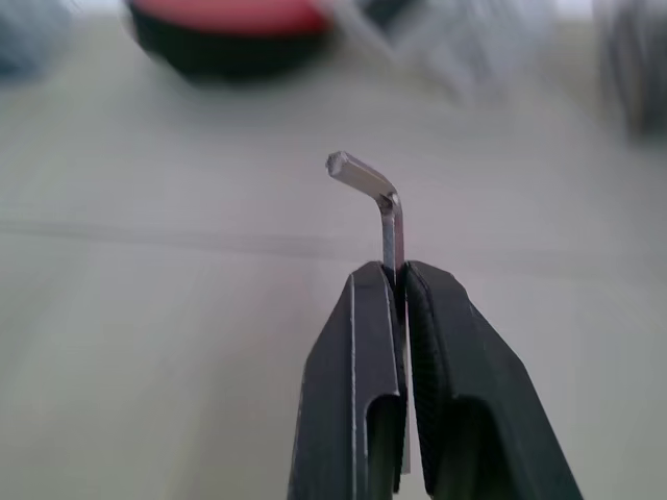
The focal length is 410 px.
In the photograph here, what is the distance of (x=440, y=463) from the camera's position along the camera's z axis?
0.208 ft

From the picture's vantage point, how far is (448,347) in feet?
0.21

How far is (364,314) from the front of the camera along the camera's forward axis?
71 mm

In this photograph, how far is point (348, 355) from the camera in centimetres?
6.3

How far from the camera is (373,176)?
91mm

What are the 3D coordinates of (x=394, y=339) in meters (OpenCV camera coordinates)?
(0.010, 0.014, 0.066)

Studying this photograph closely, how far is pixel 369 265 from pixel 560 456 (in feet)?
0.17

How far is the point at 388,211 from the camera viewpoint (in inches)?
3.75

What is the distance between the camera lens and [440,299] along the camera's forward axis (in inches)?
2.88

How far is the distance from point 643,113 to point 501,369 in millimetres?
289

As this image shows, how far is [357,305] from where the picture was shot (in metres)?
0.07

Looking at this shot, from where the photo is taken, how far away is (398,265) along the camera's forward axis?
0.09 m

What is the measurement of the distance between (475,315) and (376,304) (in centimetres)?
1.7

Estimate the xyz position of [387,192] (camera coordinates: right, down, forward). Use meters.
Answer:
(0.013, -0.013, 0.094)

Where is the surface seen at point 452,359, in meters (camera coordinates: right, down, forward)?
(0.018, 0.016, 0.061)
